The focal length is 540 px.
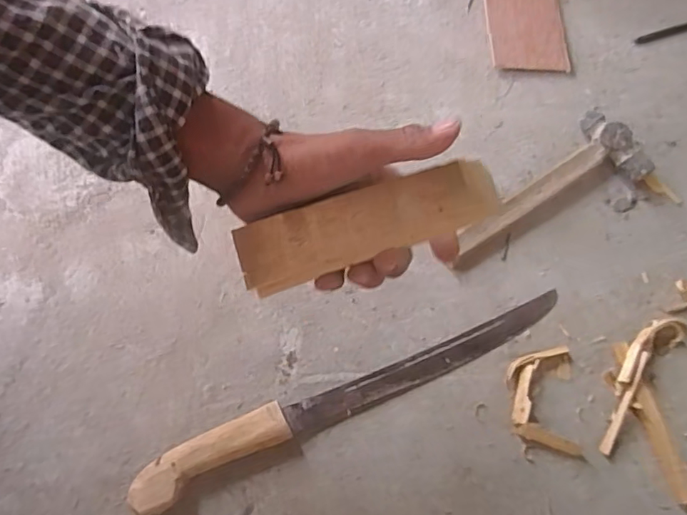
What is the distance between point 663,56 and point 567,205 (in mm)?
254

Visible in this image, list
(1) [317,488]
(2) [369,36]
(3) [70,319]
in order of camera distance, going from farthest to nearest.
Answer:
(2) [369,36]
(3) [70,319]
(1) [317,488]

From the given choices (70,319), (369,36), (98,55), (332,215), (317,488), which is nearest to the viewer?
(98,55)

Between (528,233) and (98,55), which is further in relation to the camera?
(528,233)

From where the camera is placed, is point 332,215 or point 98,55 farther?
point 332,215

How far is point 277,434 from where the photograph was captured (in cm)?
49.1

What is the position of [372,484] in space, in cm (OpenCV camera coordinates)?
(2.6, 20.6, 50.1)

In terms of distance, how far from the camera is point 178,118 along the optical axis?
28.2cm

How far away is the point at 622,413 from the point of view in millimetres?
525

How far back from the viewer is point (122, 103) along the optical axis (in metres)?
0.275

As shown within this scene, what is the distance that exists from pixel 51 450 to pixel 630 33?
2.663 feet

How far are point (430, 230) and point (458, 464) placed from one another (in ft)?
0.947

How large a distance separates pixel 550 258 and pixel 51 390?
1.726ft

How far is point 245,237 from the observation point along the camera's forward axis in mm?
317

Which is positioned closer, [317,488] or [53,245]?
[317,488]

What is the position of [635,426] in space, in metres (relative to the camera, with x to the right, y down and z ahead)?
(0.276, 0.160, 0.532)

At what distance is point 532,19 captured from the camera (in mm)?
686

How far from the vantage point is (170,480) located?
0.472 m

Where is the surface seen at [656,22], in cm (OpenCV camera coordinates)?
(39.8, -30.0, 69.6)

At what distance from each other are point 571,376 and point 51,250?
0.553 metres

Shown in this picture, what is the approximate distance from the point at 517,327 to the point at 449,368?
82 millimetres

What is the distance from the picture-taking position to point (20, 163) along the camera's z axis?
0.601m

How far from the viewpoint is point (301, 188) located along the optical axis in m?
0.306
